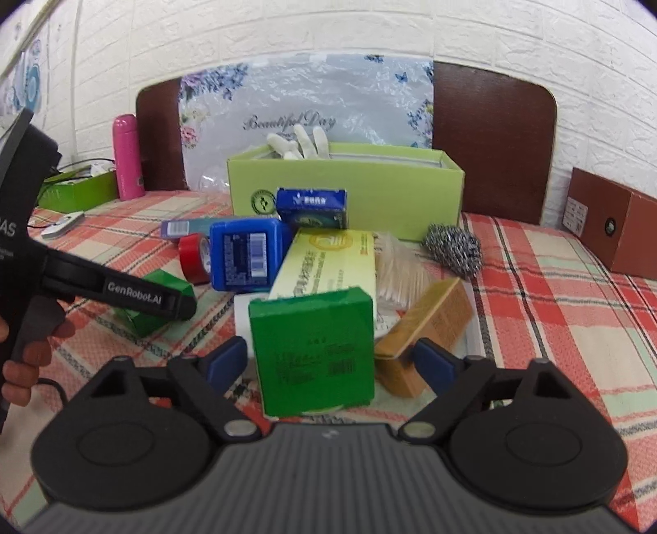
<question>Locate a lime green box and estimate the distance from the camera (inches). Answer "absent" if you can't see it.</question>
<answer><369, 189>, 12.7 in</answer>
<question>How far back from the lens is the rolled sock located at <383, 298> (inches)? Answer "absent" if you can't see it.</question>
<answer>absent</answer>
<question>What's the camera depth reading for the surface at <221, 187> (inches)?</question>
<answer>Estimated at 22.4 in.</answer>
